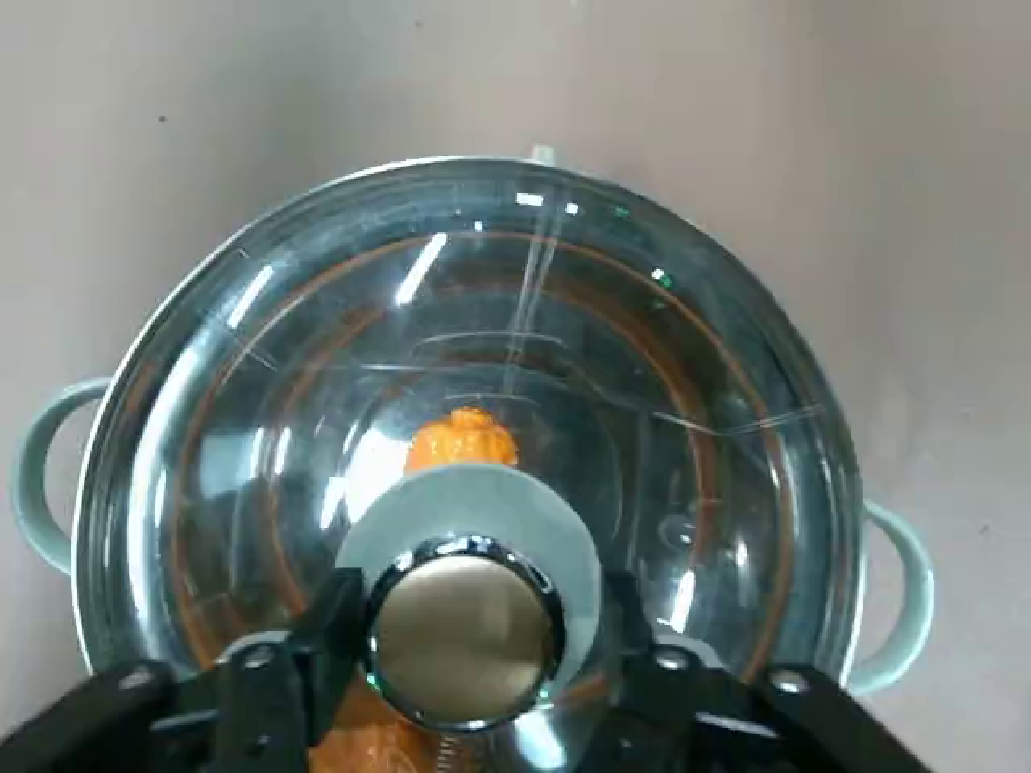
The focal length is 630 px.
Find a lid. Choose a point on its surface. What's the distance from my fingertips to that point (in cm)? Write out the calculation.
Where the fingertips would meet: pixel (485, 598), depth ≈ 15.6 cm
Lid: pixel (527, 293), depth ≈ 21.7 cm
Ahead = object depth − fingertip depth = 21.7 − 15.6 = 6.1 cm
Right of the fingertips ≈ 1.1 cm
Down from the fingertips ≈ -8.6 cm
Total distance = √(ahead² + right² + down²) = √(6.1² + 1.1² + (-8.6)²) = 10.6 cm
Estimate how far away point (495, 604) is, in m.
0.124
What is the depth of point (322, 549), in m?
0.227
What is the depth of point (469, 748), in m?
0.190
